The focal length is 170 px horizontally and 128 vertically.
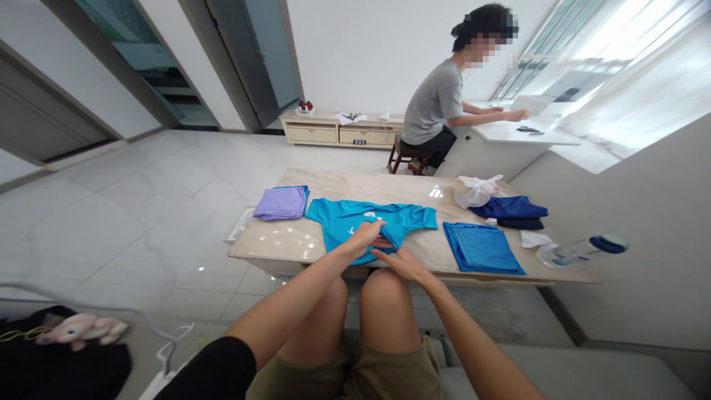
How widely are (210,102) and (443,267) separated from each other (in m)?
3.236

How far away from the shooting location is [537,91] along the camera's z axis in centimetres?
164.2

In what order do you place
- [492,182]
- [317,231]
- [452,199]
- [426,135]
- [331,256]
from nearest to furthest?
[331,256]
[317,231]
[492,182]
[452,199]
[426,135]

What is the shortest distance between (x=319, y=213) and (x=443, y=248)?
21.50 inches

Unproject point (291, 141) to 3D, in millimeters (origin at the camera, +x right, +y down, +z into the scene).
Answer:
(-754, -971, 2119)

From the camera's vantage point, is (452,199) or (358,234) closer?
(358,234)

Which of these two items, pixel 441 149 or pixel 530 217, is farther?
pixel 441 149

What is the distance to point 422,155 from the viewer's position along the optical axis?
1424 millimetres

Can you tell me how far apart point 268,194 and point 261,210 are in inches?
5.03

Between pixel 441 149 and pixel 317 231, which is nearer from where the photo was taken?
pixel 317 231

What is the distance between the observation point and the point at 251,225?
0.750 m

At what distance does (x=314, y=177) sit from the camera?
39.98 inches

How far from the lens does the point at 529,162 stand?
3.531 ft

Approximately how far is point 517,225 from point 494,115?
33.21 inches

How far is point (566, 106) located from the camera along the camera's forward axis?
1719mm

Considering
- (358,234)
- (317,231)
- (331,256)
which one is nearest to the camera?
(331,256)

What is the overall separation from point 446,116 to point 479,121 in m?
0.187

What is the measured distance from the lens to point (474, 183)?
31.18 inches

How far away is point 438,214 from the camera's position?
2.683 ft

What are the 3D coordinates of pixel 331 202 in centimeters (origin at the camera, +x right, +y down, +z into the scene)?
(-10.2, 1.4, 82.8)

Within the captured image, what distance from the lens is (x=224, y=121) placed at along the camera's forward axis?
237.5 cm

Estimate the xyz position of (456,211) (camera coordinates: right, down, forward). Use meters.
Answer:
(0.509, 0.069, 0.844)

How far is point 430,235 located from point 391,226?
1.243ft
